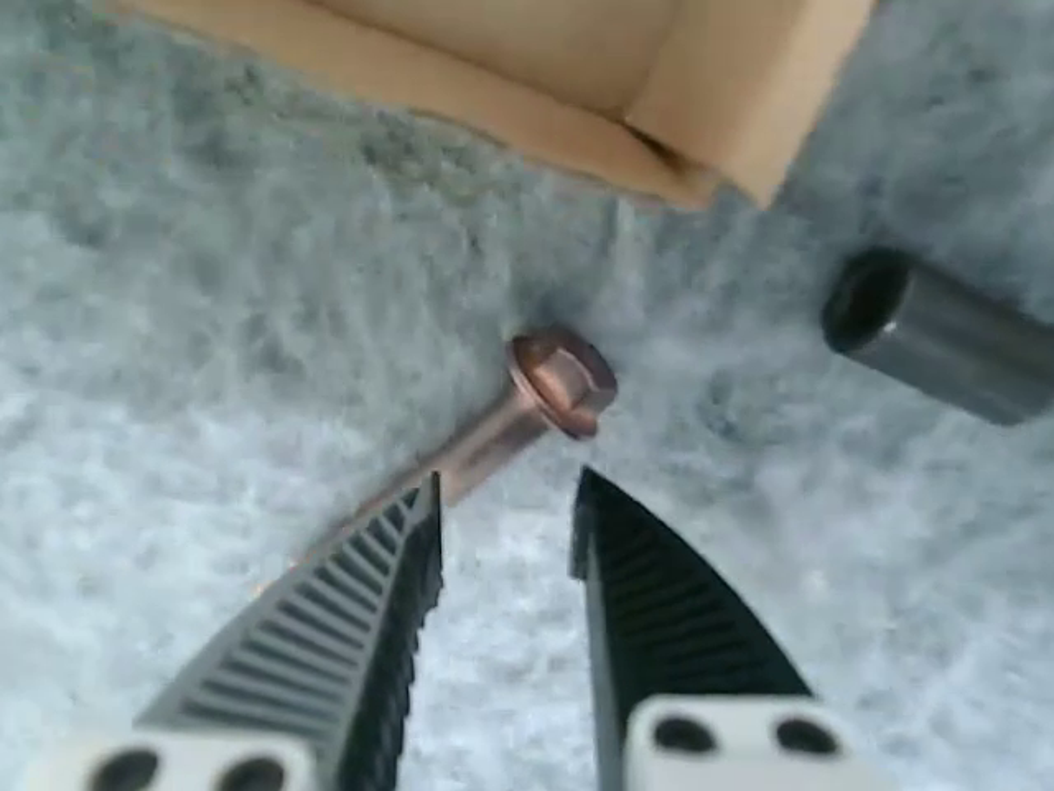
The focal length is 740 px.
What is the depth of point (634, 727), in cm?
7.3
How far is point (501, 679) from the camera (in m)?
0.164
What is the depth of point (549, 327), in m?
0.129
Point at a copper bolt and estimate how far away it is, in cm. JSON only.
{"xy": [537, 404], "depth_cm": 12.5}
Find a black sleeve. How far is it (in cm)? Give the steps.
Position in the image: (939, 338)
Endpoints: (920, 389), (968, 285)
Size in pixels = √((968 - 920)² + (389 - 285)²) = 115 px
True size ≈ 1.8 cm
Distance from the camera = focal length · true size / size in pixels = 740 · 1.8 / 115 = 11.6 cm
